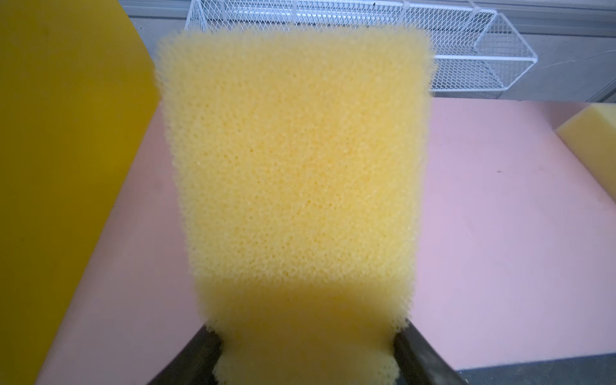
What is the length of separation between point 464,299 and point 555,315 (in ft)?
0.172

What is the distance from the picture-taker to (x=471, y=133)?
0.646ft

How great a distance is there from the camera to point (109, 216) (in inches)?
5.18

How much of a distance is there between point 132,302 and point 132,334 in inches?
0.54

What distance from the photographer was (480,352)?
0.367ft

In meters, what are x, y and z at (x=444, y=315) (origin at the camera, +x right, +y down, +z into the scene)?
(0.076, 0.069, 0.119)

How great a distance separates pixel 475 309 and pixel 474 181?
0.295 ft

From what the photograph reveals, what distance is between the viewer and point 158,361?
0.100 meters

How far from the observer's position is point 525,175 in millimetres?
176

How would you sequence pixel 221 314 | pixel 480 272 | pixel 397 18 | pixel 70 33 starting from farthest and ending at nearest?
pixel 397 18 → pixel 480 272 → pixel 70 33 → pixel 221 314

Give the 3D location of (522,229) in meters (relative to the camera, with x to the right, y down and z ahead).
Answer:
(0.149, 0.031, 0.149)

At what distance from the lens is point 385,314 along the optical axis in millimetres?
69

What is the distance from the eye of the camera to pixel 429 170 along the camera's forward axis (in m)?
0.170

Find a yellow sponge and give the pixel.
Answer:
[293, 160]

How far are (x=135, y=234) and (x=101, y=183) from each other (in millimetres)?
34

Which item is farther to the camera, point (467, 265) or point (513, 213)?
point (513, 213)

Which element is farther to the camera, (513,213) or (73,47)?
(513,213)

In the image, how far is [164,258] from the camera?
12.2cm
